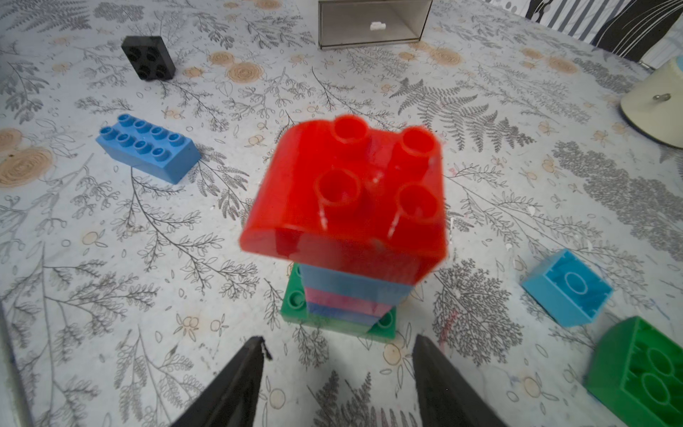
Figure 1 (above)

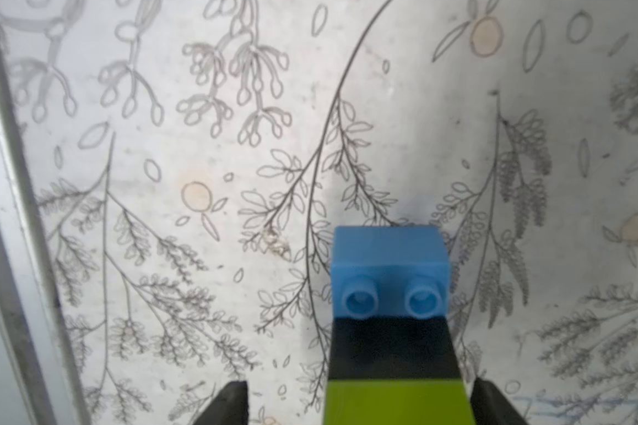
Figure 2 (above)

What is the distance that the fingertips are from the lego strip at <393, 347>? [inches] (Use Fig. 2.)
0.7
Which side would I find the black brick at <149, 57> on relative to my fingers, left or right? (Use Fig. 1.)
left
